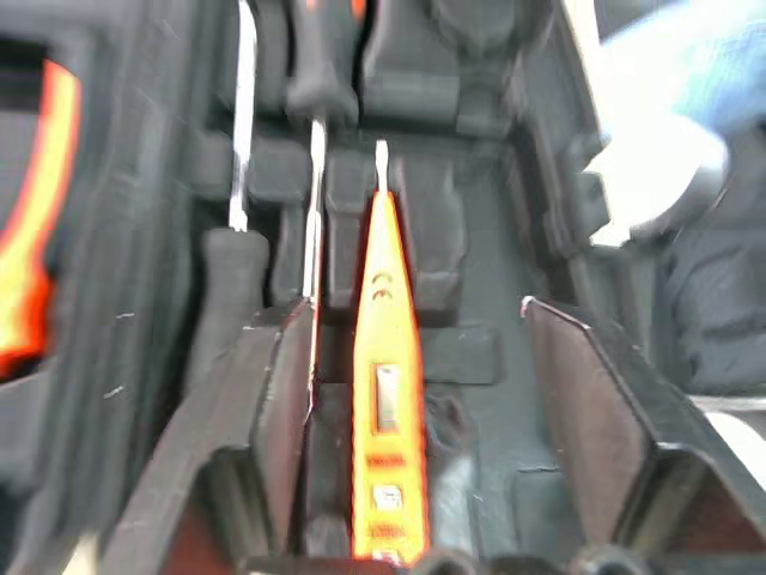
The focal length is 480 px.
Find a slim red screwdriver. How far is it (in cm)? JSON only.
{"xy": [383, 395], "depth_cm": 12.2}
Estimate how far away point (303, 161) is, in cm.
14.2
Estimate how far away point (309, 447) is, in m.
0.122
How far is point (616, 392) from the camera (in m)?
0.070
